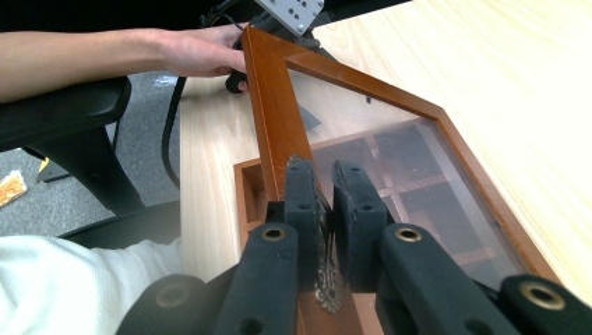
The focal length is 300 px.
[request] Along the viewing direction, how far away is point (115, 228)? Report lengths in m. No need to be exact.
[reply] Roughly 0.49 metres
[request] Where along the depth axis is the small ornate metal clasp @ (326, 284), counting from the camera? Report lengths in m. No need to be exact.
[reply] Roughly 0.09 metres
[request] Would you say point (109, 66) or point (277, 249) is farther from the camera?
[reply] Point (109, 66)
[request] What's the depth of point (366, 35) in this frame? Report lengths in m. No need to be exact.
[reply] Roughly 0.45 metres
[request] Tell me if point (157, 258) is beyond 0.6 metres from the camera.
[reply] Nope
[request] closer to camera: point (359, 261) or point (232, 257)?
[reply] Point (359, 261)
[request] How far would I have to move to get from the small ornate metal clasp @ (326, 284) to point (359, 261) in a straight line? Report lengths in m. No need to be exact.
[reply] Roughly 0.02 metres
